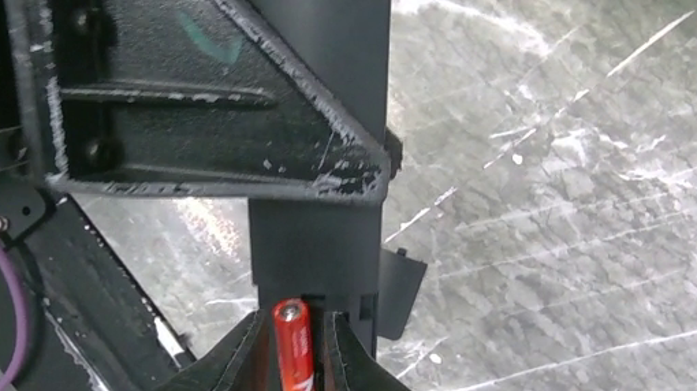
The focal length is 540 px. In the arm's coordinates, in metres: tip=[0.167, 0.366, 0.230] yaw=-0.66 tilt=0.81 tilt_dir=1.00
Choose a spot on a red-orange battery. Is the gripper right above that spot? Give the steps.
Red-orange battery: pixel (291, 315)
Where the gripper would land: (297, 317)
Gap right in the picture ≈ -0.001 m
Gap up in the picture ≈ 0.000 m
Picture right, in the arm's axes = (cos(yaw), sin(yaw)) = (cos(-0.66), sin(-0.66)) = (0.790, -0.613)
Picture up, in the arm's axes = (-sin(yaw), cos(yaw)) = (0.613, 0.790)
Move = gap right * picture right + gap up * picture up = -0.001 * (0.790, -0.613) + 0.000 * (0.613, 0.790) = (-0.001, 0.001) m
New position = tip + move = (0.167, 0.366) + (-0.001, 0.001) = (0.166, 0.367) m
Distance to move = sqrt((-0.001)^2 + 0.001^2) = 0.001 m
Lined up (within 0.02 m)? 0.001 < 0.02, so yes
